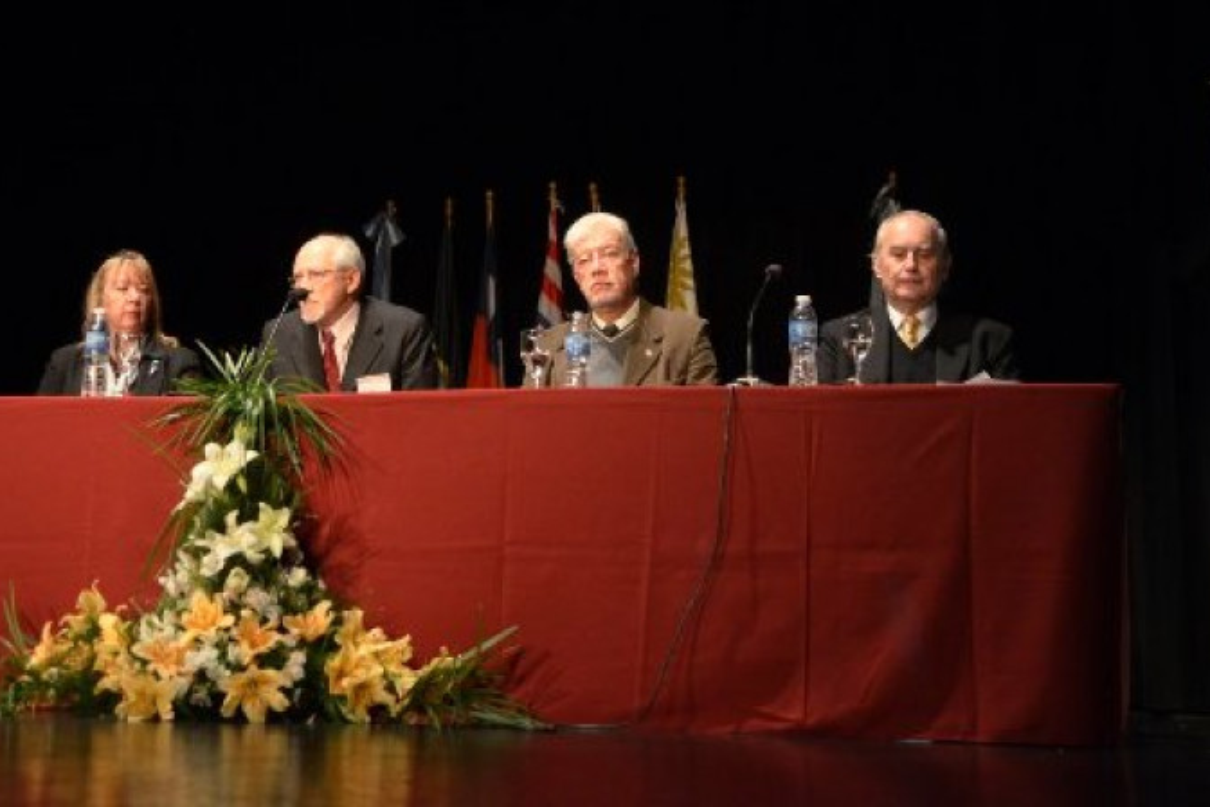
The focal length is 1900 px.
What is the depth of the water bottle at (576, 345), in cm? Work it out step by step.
Edges: (576, 311), (576, 387)
True size ≈ 16.5 cm
Size in pixels = 387 - 311 = 76 px
Distance = focal length · true size / size in pixels = 1900 · 16.5 / 76 = 412.5 cm
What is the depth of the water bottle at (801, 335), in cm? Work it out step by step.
Edges: (803, 294), (803, 386)
True size ≈ 19.9 cm
Size in pixels = 386 - 294 = 92 px
Distance = focal length · true size / size in pixels = 1900 · 19.9 / 92 = 411.0 cm
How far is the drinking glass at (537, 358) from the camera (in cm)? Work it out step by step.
Edges: (534, 327), (536, 389)
True size ≈ 13.5 cm
Size in pixels = √((536 - 534)² + (389 - 327)²) = 62 px
Distance = focal length · true size / size in pixels = 1900 · 13.5 / 62 = 413.7 cm
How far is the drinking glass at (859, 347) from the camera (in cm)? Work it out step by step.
Edges: (863, 311), (848, 382)
True size ≈ 16.3 cm
Size in pixels = √((863 - 848)² + (382 - 311)²) = 73 px
Distance = focal length · true size / size in pixels = 1900 · 16.3 / 73 = 424.2 cm
